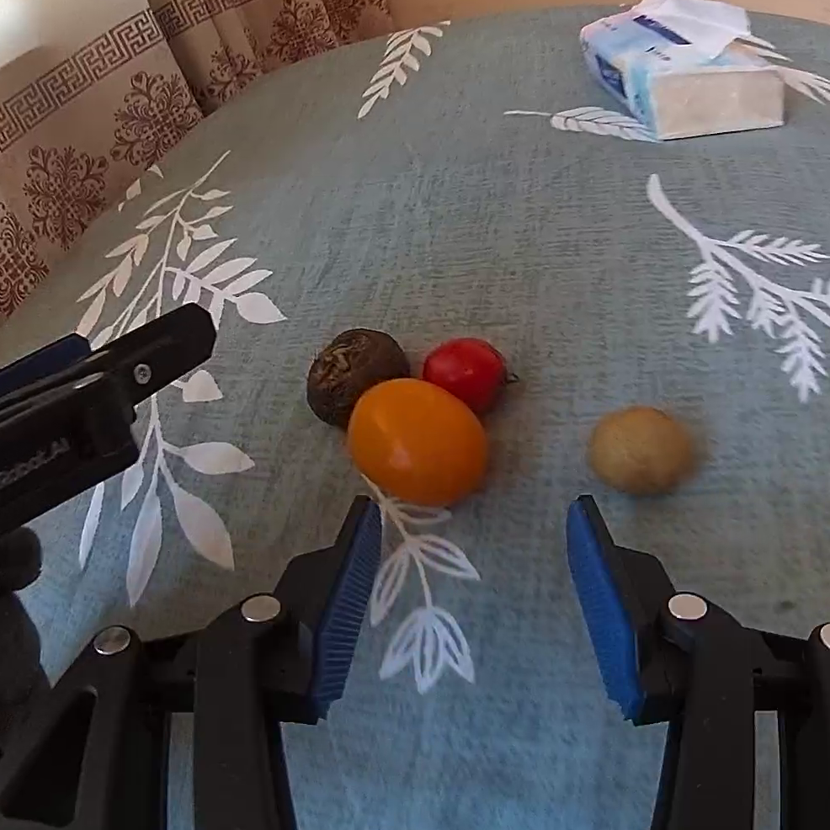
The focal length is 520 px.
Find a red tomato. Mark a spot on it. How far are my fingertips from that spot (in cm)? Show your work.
Where the fingertips would meet: at (472, 524), depth ≈ 12.9 cm
Red tomato: at (463, 366), depth ≈ 16.8 cm
Forward = object depth - fingertip depth = 16.8 - 12.9 = 3.9 cm
Right of the fingertips ≈ -0.3 cm
Down from the fingertips ≈ -4.1 cm
Distance = √(forward² + right² + down²) = √(3.9² + (-0.3)² + (-4.1)²) = 5.7 cm
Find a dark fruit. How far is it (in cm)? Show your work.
Pixel: (359, 359)
Opposite edges: (309, 407), (393, 338)
Apparent size = √((393 - 309)² + (407 - 338)²) = 109 px
Actual size ≈ 3.9 cm
Depth = focal length × actual size / apparent size = 520 × 3.9 / 109 = 18.6 cm
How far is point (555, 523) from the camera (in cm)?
14.8
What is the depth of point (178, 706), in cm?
6.2
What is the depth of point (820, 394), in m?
0.149
